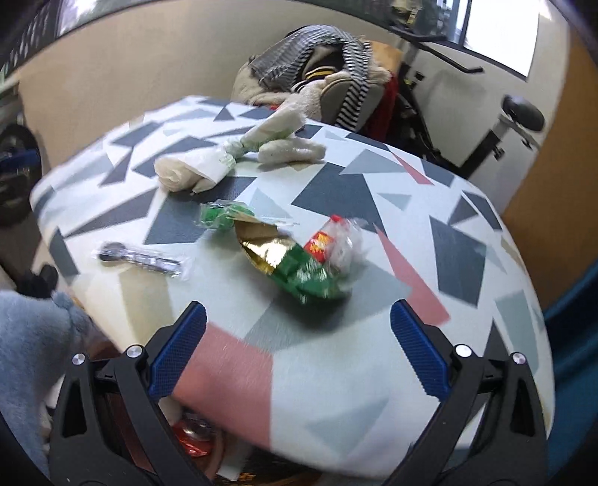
* **viewer distance to the point at x=230, y=422:** 115 mm
* **depth reading for the point at x=490, y=195:** 813 mm
* **the point at x=269, y=434 vs the point at x=479, y=323 farther:** the point at x=479, y=323
* **the point at x=262, y=343 camera depth:** 155 mm
